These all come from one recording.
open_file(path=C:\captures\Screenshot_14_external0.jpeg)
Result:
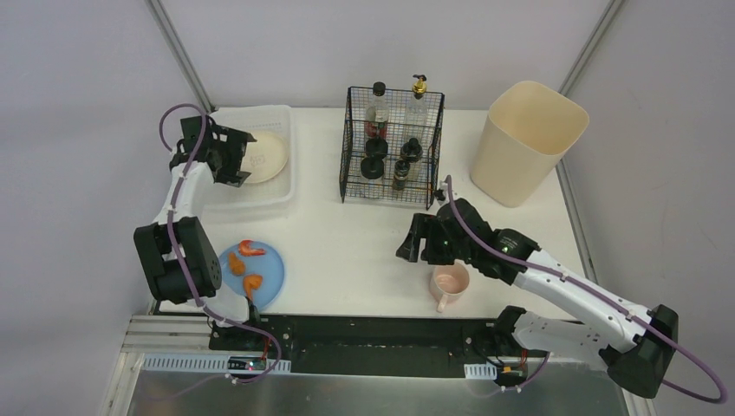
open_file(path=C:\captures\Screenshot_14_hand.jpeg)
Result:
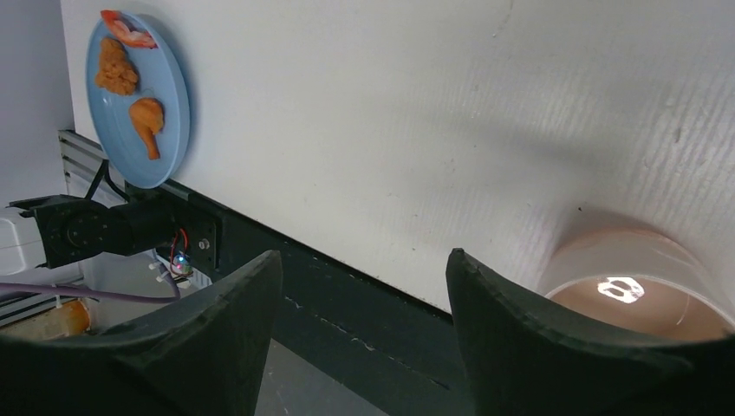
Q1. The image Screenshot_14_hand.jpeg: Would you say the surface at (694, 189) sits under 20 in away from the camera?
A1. yes

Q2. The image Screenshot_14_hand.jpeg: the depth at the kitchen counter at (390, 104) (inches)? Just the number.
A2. 11.4

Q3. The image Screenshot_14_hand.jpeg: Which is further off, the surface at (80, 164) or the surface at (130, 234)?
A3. surface at (80, 164)

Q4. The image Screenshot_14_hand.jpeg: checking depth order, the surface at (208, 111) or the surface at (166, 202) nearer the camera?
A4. surface at (208, 111)

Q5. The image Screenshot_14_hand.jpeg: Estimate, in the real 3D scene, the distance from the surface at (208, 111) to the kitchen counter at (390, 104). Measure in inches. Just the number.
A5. 8.9

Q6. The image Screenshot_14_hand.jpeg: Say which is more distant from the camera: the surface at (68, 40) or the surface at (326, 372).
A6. surface at (68, 40)

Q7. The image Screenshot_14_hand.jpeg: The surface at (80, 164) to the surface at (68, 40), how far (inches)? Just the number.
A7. 7.5

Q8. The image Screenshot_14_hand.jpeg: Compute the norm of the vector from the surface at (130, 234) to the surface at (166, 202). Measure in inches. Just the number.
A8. 2.3

